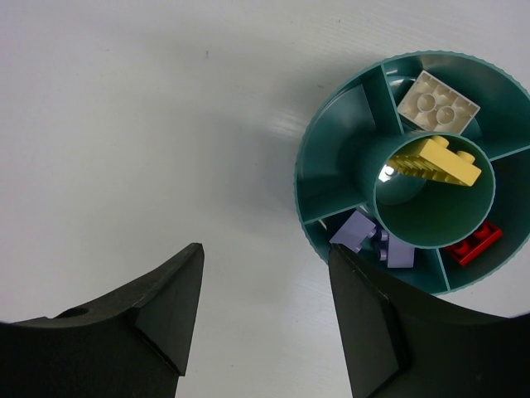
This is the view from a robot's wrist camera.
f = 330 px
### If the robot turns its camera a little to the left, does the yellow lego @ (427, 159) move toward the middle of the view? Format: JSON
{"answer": "no"}

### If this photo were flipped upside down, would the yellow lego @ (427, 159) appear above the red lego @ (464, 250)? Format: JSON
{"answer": "no"}

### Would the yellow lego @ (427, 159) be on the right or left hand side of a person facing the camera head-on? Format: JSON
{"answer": "left"}

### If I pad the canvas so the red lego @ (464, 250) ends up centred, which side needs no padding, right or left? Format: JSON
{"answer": "left"}

